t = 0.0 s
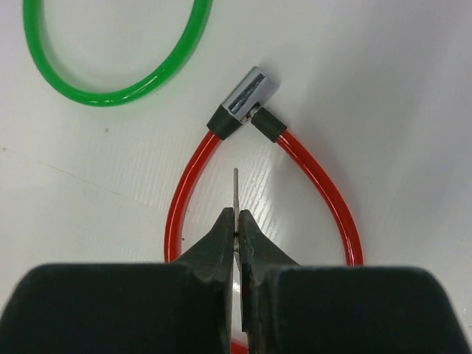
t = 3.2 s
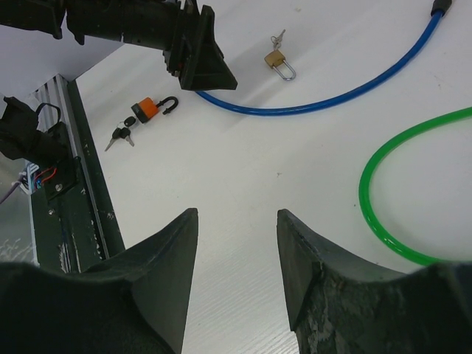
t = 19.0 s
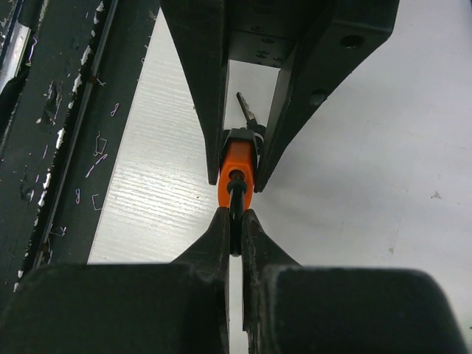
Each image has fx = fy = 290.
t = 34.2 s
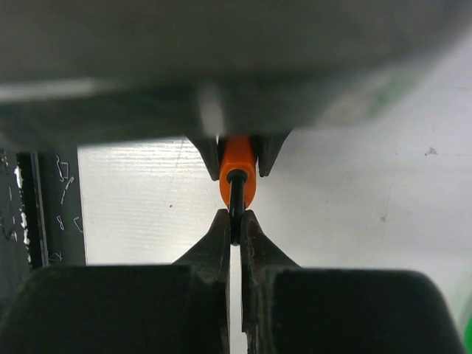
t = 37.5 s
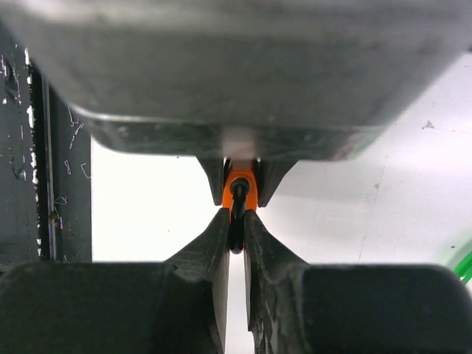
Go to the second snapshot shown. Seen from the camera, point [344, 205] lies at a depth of 14.6 inches.
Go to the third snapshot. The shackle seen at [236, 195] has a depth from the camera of 5.6 inches.
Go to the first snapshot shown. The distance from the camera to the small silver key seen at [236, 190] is 9.8 inches.
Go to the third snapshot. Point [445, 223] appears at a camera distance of 9.5 inches.
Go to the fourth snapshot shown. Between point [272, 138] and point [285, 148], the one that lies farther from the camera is point [285, 148].
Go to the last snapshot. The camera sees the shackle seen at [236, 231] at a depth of 5.6 inches.
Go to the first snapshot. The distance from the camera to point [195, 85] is 9.9 inches.
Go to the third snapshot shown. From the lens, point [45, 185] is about 8.8 inches away.
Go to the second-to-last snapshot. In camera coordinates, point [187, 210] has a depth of 8.8 inches.
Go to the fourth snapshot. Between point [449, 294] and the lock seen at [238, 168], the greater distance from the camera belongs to point [449, 294].
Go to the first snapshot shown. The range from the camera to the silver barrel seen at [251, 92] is 8.6 inches.
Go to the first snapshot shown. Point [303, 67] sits 9.0 inches from the camera.
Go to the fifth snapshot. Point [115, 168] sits 9.3 inches from the camera.
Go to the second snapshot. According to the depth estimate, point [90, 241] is 19.2 inches from the camera.
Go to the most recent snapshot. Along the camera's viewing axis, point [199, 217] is 9.7 inches out.
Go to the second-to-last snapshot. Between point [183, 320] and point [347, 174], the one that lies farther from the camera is point [347, 174].
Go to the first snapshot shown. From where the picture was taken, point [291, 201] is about 9.5 inches away.
